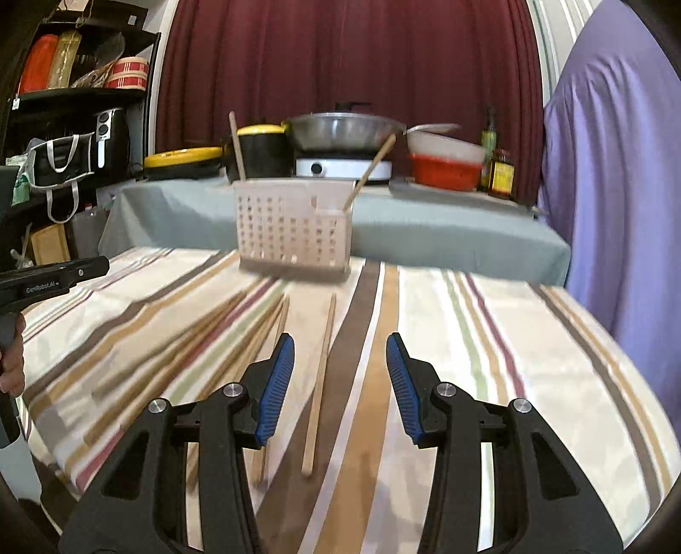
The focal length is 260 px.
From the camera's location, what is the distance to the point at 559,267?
0.441 metres

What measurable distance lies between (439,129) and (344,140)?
34.0 centimetres

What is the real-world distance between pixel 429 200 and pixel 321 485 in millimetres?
562

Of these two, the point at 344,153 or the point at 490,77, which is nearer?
the point at 344,153

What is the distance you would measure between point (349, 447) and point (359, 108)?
3.462 ft

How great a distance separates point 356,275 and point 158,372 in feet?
1.048

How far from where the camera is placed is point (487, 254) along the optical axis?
0.478 m

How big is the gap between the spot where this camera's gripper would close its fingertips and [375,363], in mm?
122

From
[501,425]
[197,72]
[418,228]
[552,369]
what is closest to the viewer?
[501,425]

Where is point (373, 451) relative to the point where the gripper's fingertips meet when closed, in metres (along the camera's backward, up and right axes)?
(-0.020, -0.085, 0.021)

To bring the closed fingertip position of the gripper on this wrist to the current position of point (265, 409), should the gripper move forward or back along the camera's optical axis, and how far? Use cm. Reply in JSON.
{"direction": "back", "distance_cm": 5.8}

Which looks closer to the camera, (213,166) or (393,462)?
(393,462)

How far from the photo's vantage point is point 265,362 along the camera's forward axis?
3.63 inches

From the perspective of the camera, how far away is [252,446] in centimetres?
6.1

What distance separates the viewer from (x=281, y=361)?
98 mm

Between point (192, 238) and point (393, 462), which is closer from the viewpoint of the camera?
point (393, 462)

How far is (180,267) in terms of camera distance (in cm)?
42.5

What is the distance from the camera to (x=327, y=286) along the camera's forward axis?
0.386m

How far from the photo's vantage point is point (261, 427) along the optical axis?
6.4cm

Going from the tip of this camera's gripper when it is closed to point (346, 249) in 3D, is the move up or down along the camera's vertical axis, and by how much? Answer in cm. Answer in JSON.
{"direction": "up", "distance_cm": 7.4}

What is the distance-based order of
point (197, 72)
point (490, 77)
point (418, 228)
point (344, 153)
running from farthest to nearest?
point (197, 72) → point (490, 77) → point (344, 153) → point (418, 228)

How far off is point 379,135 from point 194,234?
1.724ft

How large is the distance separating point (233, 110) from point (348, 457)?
1.274m

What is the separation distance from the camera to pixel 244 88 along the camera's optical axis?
0.901 meters

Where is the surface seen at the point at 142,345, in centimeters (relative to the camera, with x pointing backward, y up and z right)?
(-22.2, -7.8, -22.0)

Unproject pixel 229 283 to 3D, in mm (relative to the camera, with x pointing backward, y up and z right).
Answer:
(-377, -13, -172)

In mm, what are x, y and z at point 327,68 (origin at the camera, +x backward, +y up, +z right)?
(-844, 857, -57)
